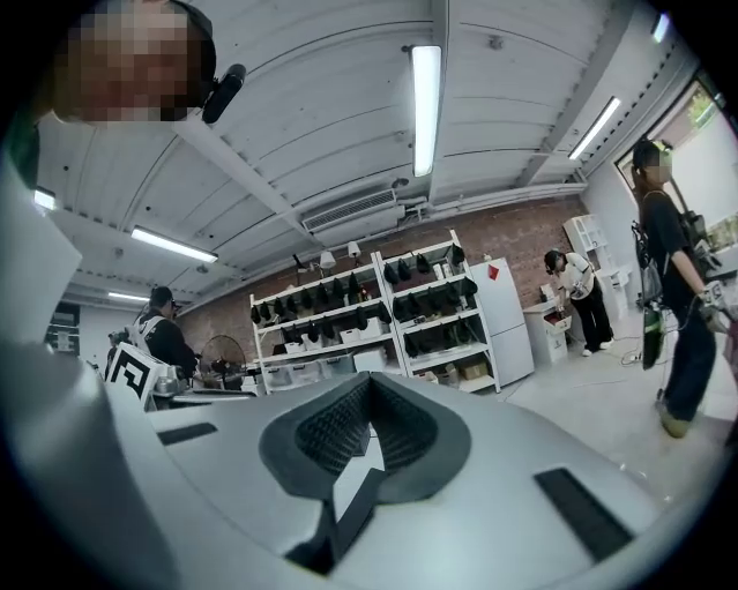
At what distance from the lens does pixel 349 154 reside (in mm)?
1600

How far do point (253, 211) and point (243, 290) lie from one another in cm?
217.5

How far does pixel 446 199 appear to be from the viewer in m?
2.678

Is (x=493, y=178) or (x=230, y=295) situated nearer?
(x=493, y=178)

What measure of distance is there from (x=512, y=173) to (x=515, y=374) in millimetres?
3193

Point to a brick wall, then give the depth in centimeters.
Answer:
(524, 230), 239.0 centimeters

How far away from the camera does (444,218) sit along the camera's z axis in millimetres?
2735

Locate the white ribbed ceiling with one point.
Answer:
(322, 126)

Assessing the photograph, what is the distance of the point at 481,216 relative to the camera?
260.0 cm

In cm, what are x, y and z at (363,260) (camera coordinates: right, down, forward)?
(-10.0, -60.0, 297.2)

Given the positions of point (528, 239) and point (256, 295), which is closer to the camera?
point (528, 239)

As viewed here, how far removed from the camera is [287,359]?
2.467 metres

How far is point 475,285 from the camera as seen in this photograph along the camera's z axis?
179.4cm

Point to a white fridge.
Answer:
[507,319]

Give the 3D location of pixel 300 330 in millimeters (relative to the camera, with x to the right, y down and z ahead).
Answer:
(-986, 521, 2409)

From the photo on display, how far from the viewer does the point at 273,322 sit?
2.581 m

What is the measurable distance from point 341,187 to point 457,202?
1.722 metres

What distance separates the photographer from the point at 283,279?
10.651 ft

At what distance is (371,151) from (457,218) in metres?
1.879
